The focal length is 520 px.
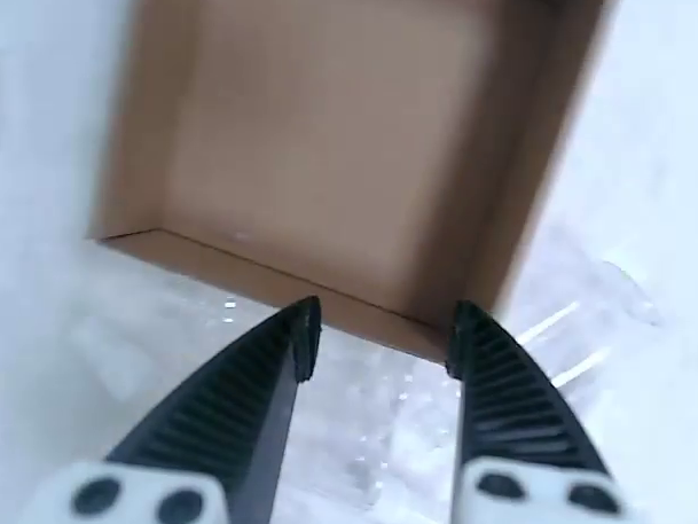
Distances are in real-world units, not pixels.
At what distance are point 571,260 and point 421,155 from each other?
3.52 inches

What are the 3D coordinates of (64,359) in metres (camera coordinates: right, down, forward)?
(-0.136, 0.047, 0.251)

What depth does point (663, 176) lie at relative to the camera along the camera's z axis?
0.246 m

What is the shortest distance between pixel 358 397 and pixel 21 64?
0.719ft

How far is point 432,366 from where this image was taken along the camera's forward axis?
0.836 feet

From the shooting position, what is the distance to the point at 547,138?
203mm

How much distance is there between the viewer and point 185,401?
0.321ft

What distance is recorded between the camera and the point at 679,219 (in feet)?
0.811

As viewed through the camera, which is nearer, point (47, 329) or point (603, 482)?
point (603, 482)

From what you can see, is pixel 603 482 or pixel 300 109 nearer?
pixel 603 482

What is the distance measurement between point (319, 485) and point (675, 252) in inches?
8.29

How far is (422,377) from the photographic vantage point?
256 millimetres

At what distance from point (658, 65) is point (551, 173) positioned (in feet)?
0.337

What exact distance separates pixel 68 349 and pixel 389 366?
15.4 cm

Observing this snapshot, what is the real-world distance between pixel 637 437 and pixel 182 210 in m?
0.252

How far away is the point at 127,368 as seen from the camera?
25.2 cm

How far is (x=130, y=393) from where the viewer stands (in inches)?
10.00

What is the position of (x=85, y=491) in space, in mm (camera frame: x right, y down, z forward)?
(-37, 33, 74)

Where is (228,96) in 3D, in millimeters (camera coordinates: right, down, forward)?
(-57, -79, 249)

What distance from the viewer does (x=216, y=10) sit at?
0.240 metres

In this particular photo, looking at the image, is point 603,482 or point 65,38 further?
point 65,38
